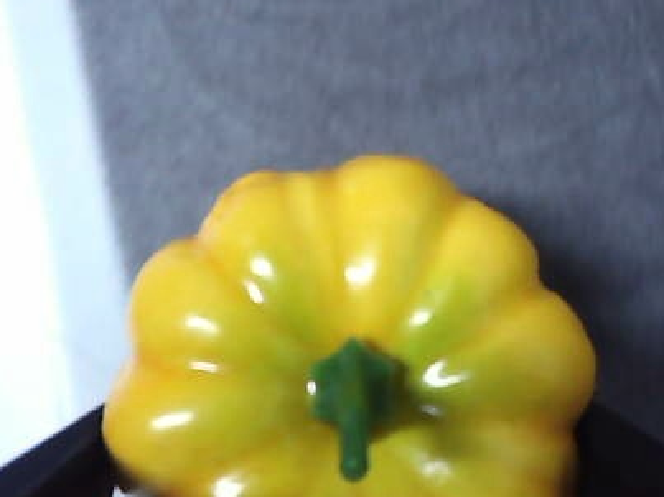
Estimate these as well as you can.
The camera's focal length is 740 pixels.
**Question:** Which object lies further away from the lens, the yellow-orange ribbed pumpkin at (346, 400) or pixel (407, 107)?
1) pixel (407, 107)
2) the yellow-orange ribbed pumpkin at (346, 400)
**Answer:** 1

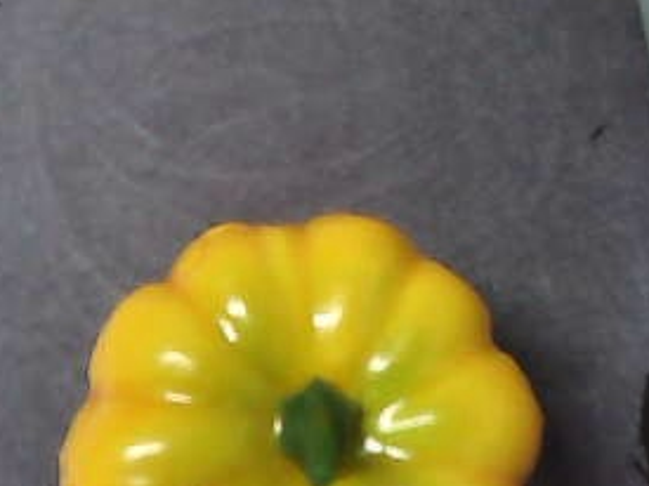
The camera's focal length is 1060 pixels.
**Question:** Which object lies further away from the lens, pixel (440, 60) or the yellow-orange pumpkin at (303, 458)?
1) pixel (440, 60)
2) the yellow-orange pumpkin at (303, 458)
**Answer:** 1

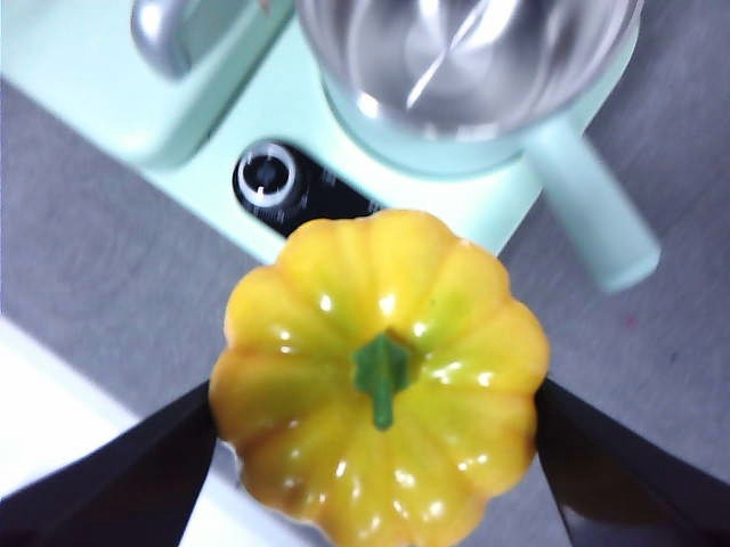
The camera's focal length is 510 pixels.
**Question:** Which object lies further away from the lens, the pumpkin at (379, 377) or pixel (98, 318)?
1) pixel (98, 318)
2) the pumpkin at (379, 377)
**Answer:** 1

